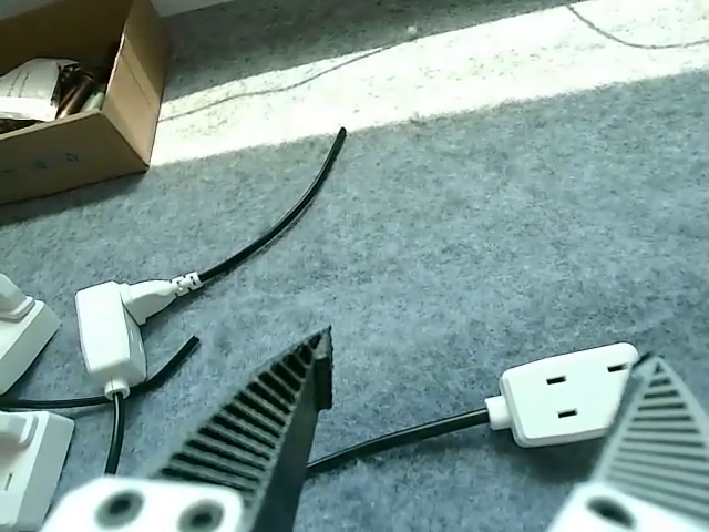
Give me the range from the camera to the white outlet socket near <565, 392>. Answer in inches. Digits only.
7.1
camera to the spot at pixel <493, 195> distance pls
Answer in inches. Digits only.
10.0
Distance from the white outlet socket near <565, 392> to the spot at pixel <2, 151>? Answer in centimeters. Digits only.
33.6
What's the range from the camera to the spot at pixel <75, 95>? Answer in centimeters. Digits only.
36.8
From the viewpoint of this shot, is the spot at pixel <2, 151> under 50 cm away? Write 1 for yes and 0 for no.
1
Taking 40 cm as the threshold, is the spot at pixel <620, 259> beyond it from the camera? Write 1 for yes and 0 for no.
0
